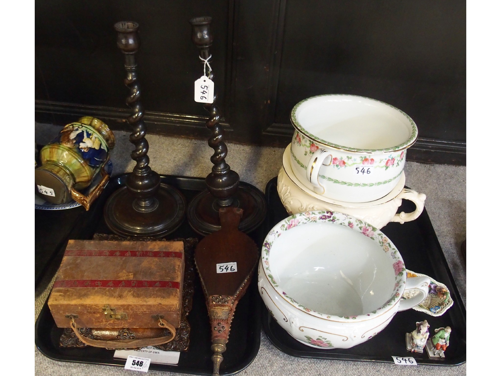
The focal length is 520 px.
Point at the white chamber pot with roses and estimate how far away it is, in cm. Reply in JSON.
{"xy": [334, 279], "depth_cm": 87.2}
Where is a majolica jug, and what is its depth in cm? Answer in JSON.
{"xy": [75, 162], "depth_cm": 98.4}
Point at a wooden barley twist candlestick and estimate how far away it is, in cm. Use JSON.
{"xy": [221, 170], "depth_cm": 91.7}
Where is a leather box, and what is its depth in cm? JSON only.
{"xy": [119, 284], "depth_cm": 77.7}
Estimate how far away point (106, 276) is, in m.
0.787
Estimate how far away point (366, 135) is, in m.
0.961
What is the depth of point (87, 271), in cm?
79.1
